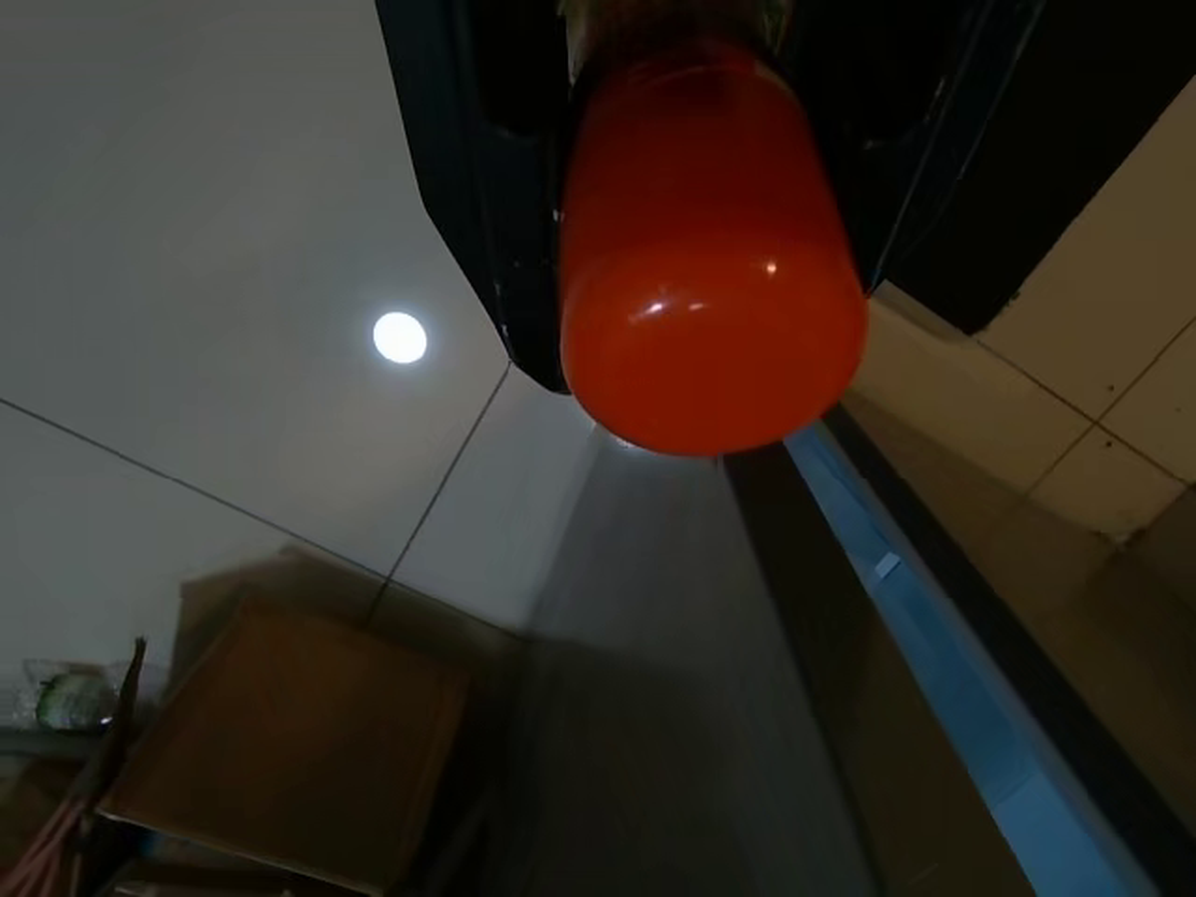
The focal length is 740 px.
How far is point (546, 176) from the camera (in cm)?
6.7
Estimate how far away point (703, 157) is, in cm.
6.0
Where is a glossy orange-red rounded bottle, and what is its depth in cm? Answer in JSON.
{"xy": [711, 245], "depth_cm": 5.7}
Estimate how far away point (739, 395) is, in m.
0.064
